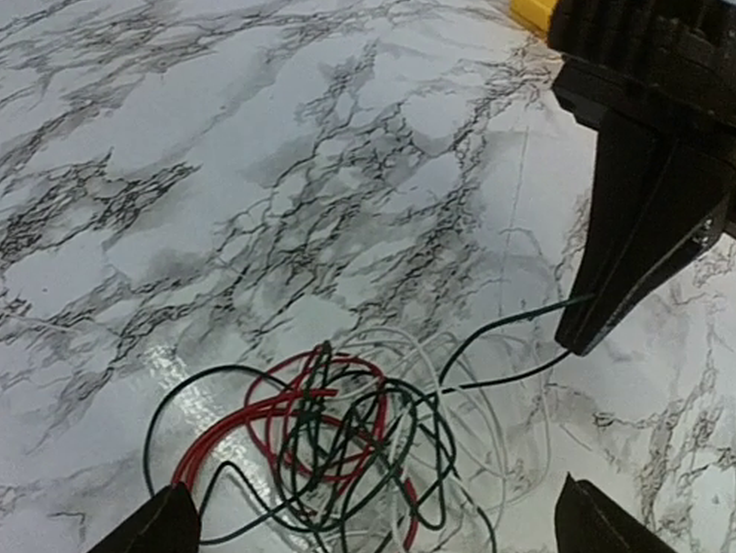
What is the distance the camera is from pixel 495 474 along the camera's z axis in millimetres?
214

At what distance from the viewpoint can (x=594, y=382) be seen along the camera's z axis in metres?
0.25

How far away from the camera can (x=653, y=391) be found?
0.831 feet

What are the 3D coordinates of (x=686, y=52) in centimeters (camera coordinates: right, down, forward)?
(5.4, -3.7, 6.7)

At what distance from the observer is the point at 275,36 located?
1.171ft

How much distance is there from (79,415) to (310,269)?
13.2cm

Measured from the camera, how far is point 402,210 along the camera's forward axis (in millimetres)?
285

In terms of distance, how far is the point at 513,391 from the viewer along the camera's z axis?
0.781 ft

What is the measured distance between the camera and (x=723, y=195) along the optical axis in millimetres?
121

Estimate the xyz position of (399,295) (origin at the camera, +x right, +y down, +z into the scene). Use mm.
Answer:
(16, 9, 255)

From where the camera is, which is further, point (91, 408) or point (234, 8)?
point (234, 8)

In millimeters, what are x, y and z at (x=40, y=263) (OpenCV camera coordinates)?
(-167, -5, 220)

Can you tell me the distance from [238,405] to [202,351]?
0.098ft

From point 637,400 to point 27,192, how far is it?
1.193 ft

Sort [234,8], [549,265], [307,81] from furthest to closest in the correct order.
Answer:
[234,8] → [307,81] → [549,265]

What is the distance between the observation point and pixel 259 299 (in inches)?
9.36

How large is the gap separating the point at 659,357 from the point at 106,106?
0.38m

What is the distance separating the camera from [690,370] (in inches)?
10.50

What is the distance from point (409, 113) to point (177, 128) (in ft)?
0.51

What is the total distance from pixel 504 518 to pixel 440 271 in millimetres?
131

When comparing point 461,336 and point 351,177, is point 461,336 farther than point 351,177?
No

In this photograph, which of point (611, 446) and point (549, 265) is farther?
point (549, 265)

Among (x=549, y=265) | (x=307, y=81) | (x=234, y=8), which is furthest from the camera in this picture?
(x=234, y=8)
